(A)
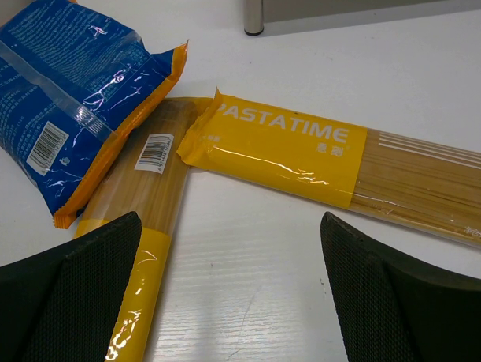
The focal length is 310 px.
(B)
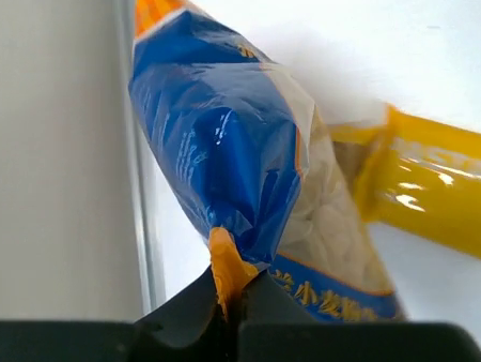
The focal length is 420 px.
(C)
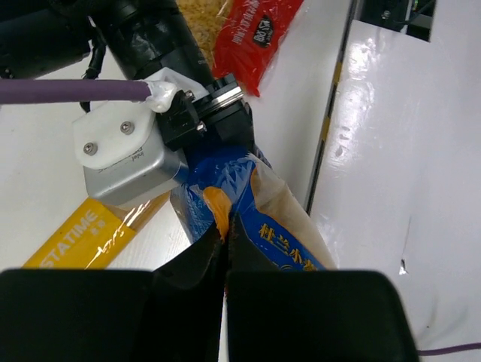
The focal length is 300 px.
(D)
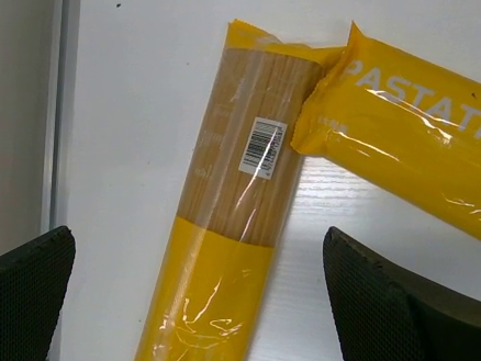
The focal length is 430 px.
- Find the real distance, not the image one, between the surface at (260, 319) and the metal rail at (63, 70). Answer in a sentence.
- The straight-line distance between the surface at (260, 319) and the metal rail at (63, 70) is 286mm.
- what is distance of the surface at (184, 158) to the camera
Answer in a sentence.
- From where the picture was taken, the surface at (184, 158) is about 346mm away.
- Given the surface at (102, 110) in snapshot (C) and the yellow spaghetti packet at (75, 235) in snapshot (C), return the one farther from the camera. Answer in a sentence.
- Given the surface at (102, 110) in snapshot (C) and the yellow spaghetti packet at (75, 235) in snapshot (C), the farther one from the lens is the yellow spaghetti packet at (75, 235) in snapshot (C).
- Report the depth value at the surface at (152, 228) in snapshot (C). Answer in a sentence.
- From the look of it, the surface at (152, 228) in snapshot (C) is 424mm from the camera.
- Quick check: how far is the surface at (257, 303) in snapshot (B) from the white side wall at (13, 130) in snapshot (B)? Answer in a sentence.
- Measured in 3D, the distance from the surface at (257, 303) in snapshot (B) to the white side wall at (13, 130) in snapshot (B) is 355mm.
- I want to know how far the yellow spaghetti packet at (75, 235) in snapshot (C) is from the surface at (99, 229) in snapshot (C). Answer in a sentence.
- Measured point to point, the yellow spaghetti packet at (75, 235) in snapshot (C) and the surface at (99, 229) in snapshot (C) are 32mm apart.
